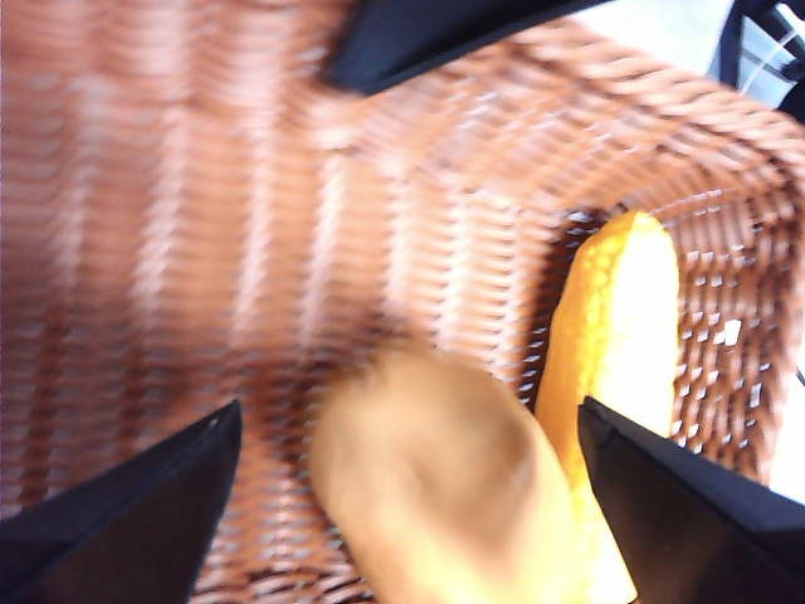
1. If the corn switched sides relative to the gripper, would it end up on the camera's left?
yes
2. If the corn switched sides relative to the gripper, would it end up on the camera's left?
yes
